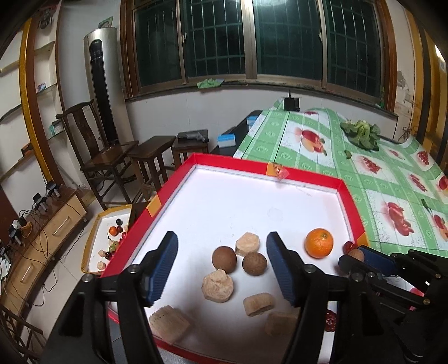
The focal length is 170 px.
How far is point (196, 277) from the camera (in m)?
0.150
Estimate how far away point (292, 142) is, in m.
0.356
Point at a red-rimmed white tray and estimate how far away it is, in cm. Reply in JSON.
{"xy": [215, 198], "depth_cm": 23.7}
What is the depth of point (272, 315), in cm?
10.2
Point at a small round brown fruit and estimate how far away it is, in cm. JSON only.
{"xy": [224, 257], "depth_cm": 14.6}
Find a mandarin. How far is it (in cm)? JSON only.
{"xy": [318, 240], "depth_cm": 15.0}
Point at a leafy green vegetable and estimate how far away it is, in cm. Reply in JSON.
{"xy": [363, 134], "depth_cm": 40.5}
